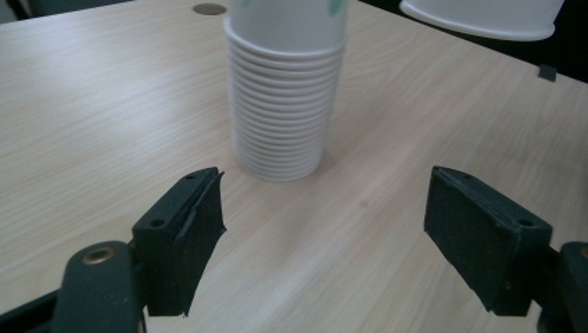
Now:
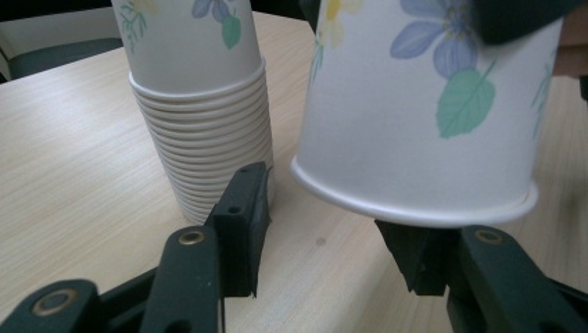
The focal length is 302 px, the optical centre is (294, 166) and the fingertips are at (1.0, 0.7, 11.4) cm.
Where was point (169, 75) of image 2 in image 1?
[270, 30]
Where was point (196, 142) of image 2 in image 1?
[275, 96]
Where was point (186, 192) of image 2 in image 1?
[250, 142]
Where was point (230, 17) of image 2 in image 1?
out of view
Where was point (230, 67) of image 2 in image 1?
[324, 33]
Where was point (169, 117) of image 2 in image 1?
[256, 69]
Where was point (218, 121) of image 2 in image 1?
[299, 80]
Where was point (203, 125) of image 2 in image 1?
[286, 82]
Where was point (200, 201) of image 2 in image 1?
[262, 153]
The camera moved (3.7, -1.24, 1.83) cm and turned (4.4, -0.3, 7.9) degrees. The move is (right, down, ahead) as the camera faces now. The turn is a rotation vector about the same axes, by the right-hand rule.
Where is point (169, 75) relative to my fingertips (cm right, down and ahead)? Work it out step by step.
Match in image 1: (270, 30)
Lens distortion: small
Corrected for the turn = (270, 30) rotated by (-4.4, 0.3, -7.9) degrees = (256, 61)
Disparity in x = 256 - 169 = 87 px
Pixels from centre = 256 - 294 = -38 px
Depth = (focal length * move right - pixels from centre * move ahead) / disparity = (302 * 3.7 - (-38) * 1.83) / 87 = (1117.4 - (-69.54)) / 87 = 1186.94 / 87 = 13.6 cm
Right of the camera = (x - centre x) * depth / focal length = (169 - 294) * 13.6 / 302 = -5.6 cm
Down from the camera = (y - centre y) * depth / focal length = (75 - 166) * 13.6 / 302 = -4.1 cm
Offset = (right, down, depth) - fingertips = (-5.6, -4.1, 13.6) - (1.0, 0.7, 11.4) = (-6.6, -4.8, 2.2) cm
Between the fingers? no
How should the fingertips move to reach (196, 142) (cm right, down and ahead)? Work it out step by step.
Match in image 1: (275, 96)
Lens distortion: small
Corrected for the turn = (275, 96) rotated by (-4.4, 0.3, -7.9) degrees = (269, 123)
Disparity in x = 269 - 196 = 73 px
Pixels from centre = 269 - 294 = -25 px
Depth = (focal length * move right - pixels from centre * move ahead) / disparity = (302 * 3.7 - (-25) * 1.83) / 73 = (1117.4 - (-45.75)) / 73 = 1163.15 / 73 = 15.9 cm
Right of the camera = (x - centre x) * depth / focal length = (196 - 294) * 15.9 / 302 = -5.2 cm
Down from the camera = (y - centre y) * depth / focal length = (142 - 166) * 15.9 / 302 = -1.3 cm
Offset = (right, down, depth) - fingertips = (-5.2, -1.3, 15.9) - (1.0, 0.7, 11.4) = (-6.2, -2.0, 4.5) cm
Between the fingers? no
